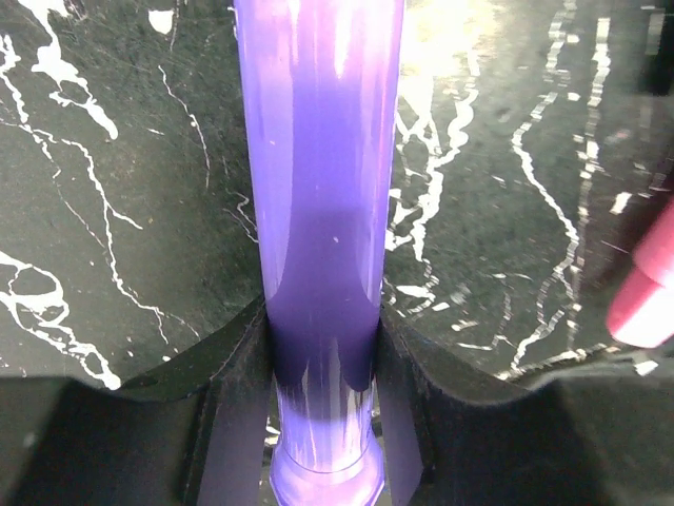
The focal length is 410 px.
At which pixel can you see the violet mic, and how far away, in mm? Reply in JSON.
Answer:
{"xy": [321, 212], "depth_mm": 91}

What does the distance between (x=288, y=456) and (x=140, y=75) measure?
139 millimetres

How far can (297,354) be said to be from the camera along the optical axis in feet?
0.389

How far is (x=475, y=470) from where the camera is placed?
0.055 meters

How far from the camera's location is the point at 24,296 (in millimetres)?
151

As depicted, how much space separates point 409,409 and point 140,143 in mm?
104

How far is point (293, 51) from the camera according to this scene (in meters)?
0.074

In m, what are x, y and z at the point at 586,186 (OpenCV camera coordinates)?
(0.092, -0.025, 0.146)

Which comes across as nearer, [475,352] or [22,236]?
[22,236]

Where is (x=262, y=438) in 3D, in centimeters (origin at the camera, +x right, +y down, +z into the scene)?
(-1.9, 5.2, 11.7)

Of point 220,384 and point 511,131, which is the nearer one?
point 220,384

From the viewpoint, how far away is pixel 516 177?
0.141 m

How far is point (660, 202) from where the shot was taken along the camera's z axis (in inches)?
6.06

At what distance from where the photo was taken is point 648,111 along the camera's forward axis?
0.131 meters

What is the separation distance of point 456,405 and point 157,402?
0.036 m

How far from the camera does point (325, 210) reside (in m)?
0.090

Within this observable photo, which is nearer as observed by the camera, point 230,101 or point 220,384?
point 220,384

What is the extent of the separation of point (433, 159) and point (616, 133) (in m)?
0.062
